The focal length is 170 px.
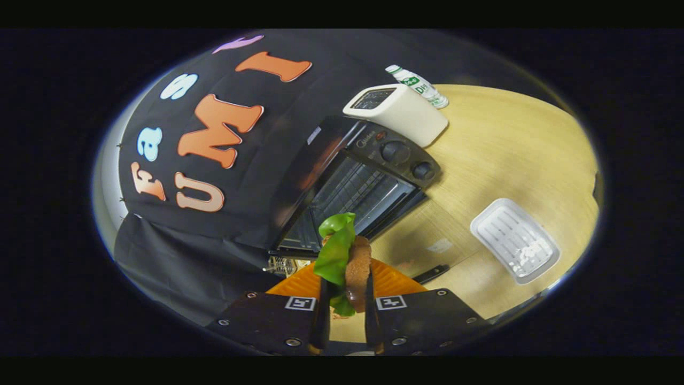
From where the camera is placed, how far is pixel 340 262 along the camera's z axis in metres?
0.109

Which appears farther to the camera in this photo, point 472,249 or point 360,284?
point 472,249

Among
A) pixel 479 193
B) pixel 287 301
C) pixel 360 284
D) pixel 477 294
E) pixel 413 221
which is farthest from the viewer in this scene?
pixel 413 221

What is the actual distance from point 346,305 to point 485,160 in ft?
0.940

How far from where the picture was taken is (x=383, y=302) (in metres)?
0.068

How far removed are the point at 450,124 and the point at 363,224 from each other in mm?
303

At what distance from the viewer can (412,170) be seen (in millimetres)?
253

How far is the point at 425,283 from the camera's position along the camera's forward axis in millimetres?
220

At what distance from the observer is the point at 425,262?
0.237 metres

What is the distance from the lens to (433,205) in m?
0.267

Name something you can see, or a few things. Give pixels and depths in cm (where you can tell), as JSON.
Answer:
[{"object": "black toaster oven", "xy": [368, 171]}, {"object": "white ridged tray", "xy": [513, 240]}, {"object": "small bottle", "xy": [419, 85]}, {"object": "food", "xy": [350, 256], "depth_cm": 11.6}, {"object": "white toaster", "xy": [401, 112]}]

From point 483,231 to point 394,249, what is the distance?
16.6cm

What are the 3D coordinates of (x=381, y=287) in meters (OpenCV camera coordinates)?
(0.021, 0.059, 0.089)

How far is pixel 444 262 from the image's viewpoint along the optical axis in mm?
211

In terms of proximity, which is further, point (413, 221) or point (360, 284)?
point (413, 221)

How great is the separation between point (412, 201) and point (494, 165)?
164 millimetres

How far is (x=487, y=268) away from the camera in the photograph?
0.495 ft

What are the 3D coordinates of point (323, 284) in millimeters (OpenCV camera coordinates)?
(-14, 60, 95)
